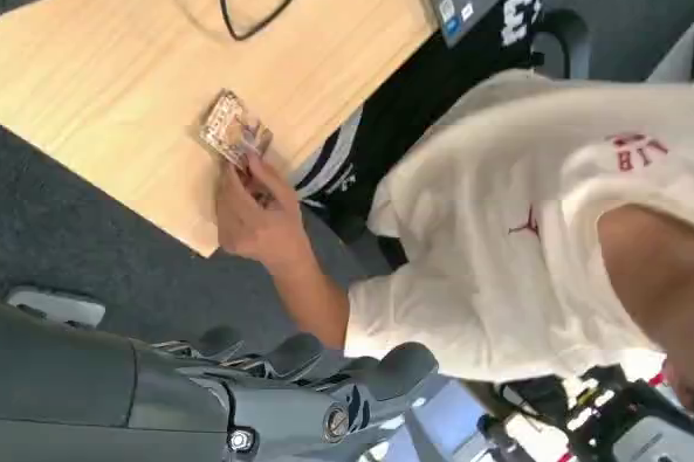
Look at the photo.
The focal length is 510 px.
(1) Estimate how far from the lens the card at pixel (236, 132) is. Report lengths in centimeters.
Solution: 51.0 centimeters
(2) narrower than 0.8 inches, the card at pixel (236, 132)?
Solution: No
